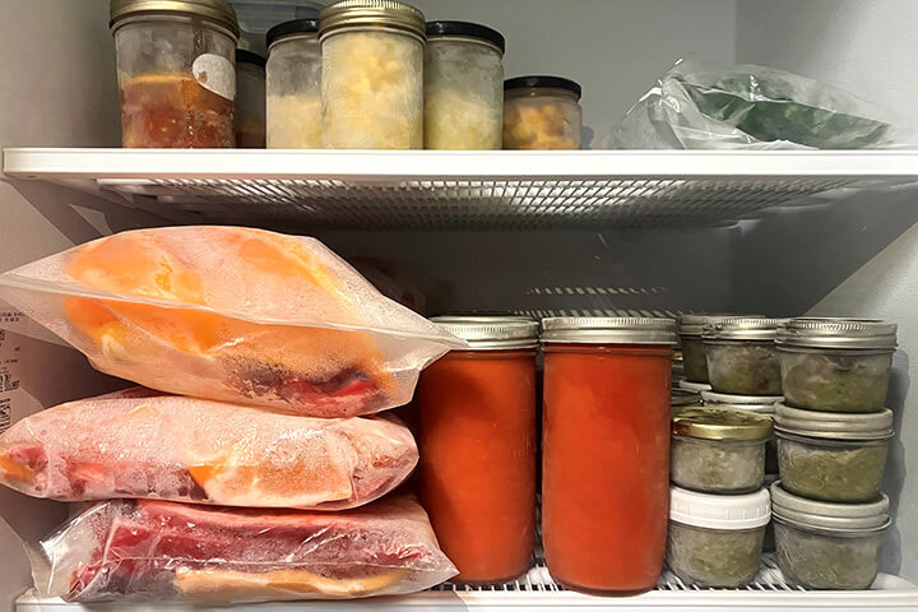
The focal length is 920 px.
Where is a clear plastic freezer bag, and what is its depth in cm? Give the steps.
Position in the image: (239, 555)
Edges: (32, 555), (437, 551)
Apparent size = √((437 - 32)² + (555 - 551)²) = 405 px
Physical size ≈ 25.0 cm
Distance from the camera = focal length · physical size / apparent size = 920 · 25.0 / 405 = 56.8 cm
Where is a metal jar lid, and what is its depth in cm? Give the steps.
Position in the image: (608, 330)
Edges: (542, 329), (675, 332)
Apparent size = √((675 - 542)² + (332 - 329)²) = 133 px
Physical size ≈ 8.7 cm
Distance from the camera = focal length · physical size / apparent size = 920 · 8.7 / 133 = 60.2 cm
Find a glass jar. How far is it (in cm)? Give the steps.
Position in the image: (606, 450)
Edges: (603, 590), (606, 318)
Apparent size = √((606 - 603)² + (590 - 318)²) = 272 px
Physical size ≈ 17.9 cm
Distance from the camera = focal length · physical size / apparent size = 920 · 17.9 / 272 = 60.5 cm
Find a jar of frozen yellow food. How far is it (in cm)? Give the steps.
Position in the image: (293, 86)
Edges: (293, 148), (295, 19)
Apparent size = √((295 - 293)² + (148 - 19)²) = 129 px
Physical size ≈ 9.3 cm
Distance from the camera = focal length · physical size / apparent size = 920 · 9.3 / 129 = 66.3 cm
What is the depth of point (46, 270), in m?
0.566
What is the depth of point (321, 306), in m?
0.569
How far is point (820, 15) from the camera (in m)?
0.772
